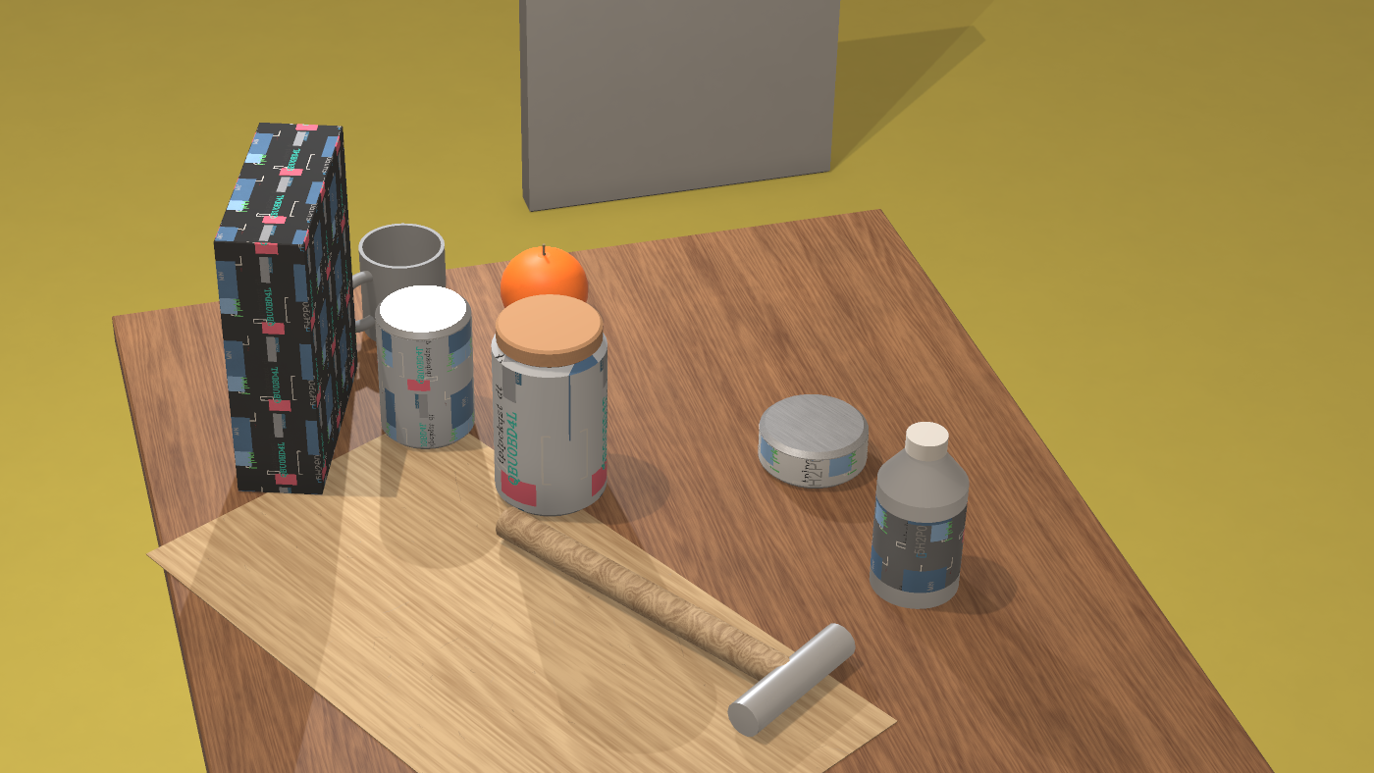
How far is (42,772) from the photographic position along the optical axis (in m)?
2.64

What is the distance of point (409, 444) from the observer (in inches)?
78.89

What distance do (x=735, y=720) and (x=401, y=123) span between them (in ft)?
7.08

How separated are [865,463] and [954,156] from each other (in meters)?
1.79

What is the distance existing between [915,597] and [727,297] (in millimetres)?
431

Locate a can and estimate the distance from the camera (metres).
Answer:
[425,366], 1.960 metres

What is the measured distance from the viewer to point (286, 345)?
6.167 feet

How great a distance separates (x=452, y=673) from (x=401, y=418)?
0.27m

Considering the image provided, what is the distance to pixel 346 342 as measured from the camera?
204.0 cm

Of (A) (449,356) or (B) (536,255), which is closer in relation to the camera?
(A) (449,356)

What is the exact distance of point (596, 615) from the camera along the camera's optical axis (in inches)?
72.77

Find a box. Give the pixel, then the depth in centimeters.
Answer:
(288, 307), 186.0 centimeters

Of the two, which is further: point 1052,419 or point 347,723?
point 1052,419

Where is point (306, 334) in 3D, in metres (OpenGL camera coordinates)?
(-0.277, 0.038, -1.873)

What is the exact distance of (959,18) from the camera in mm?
4086

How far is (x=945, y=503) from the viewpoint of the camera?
1813 millimetres

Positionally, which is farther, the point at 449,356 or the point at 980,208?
the point at 980,208

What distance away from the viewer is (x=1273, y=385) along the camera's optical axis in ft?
10.69

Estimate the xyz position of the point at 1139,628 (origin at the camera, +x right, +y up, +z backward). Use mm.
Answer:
(326, -174, -1851)
